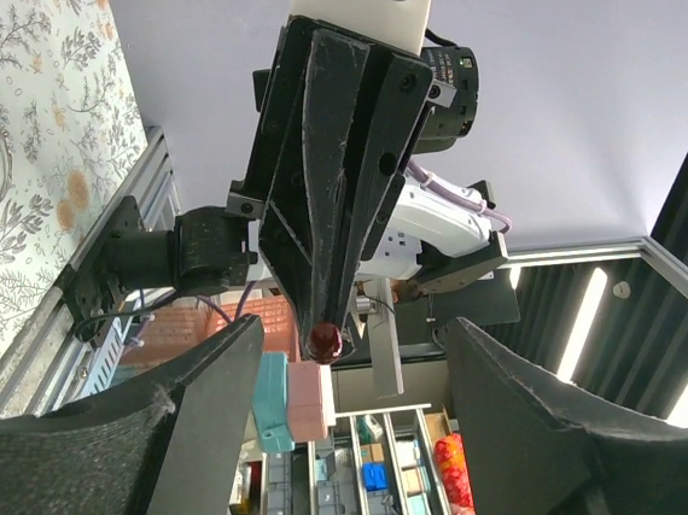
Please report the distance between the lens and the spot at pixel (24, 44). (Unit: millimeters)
392 mm
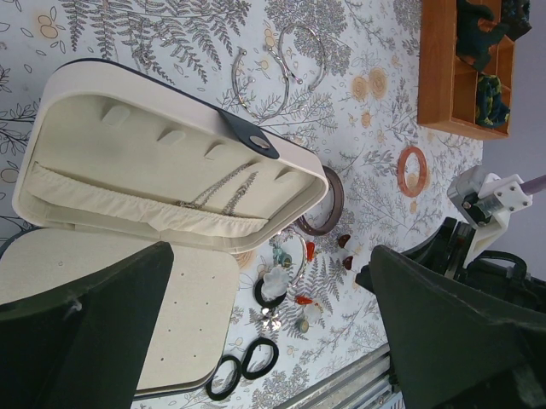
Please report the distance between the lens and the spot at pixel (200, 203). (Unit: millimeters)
221 mm
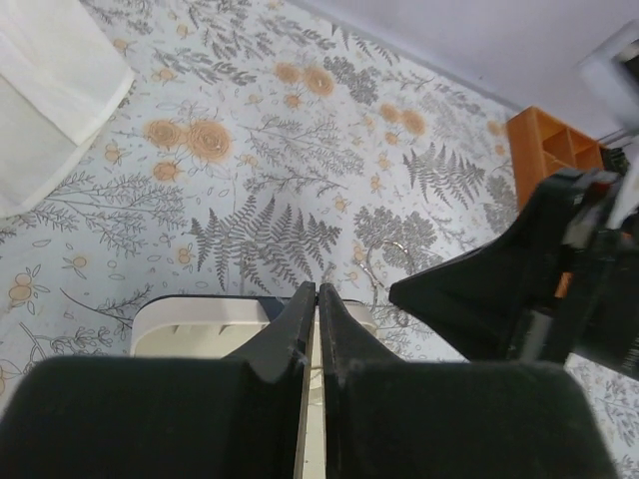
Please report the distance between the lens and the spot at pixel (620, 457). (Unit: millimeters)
527 mm
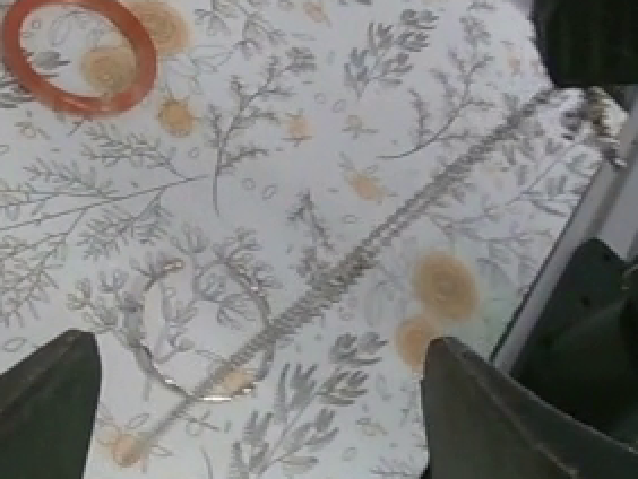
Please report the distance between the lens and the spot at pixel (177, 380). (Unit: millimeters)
367 mm
